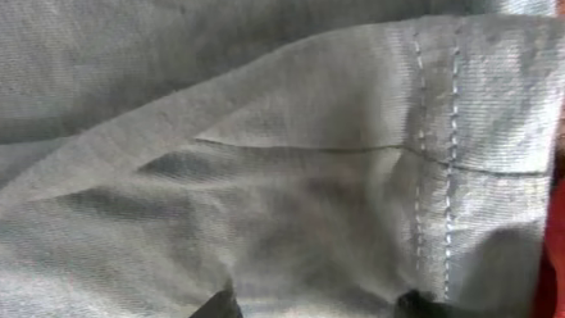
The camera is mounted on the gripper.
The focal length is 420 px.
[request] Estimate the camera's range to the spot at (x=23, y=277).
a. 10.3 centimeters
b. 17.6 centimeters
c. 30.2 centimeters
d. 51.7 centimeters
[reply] a.
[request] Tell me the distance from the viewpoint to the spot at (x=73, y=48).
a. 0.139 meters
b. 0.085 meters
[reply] b.
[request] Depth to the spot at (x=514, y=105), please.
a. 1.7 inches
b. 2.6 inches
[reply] b.
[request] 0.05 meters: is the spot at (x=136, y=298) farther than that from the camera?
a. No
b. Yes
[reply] b.
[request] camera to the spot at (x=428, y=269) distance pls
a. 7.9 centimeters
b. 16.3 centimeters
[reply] a.
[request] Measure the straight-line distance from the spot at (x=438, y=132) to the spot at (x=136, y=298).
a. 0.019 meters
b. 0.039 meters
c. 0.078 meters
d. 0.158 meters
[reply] c.
